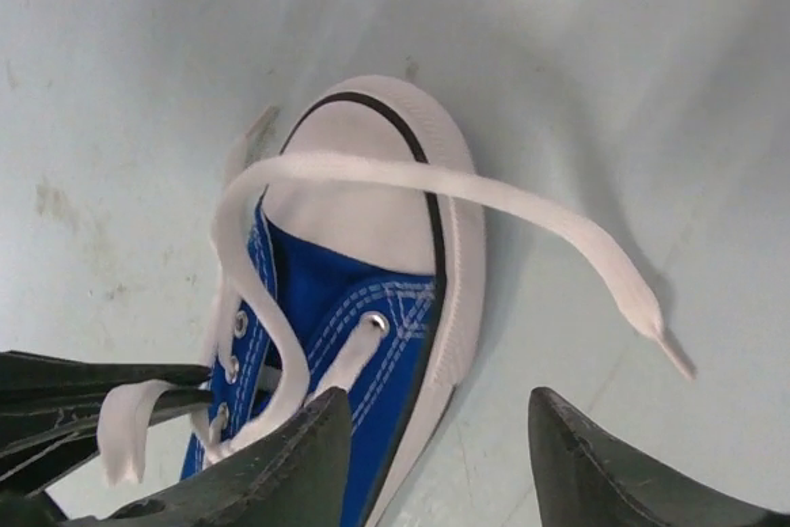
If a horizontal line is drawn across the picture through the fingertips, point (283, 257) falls above it.
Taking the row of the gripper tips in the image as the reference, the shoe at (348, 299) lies above it.
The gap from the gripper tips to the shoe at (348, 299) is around 2.2 inches.
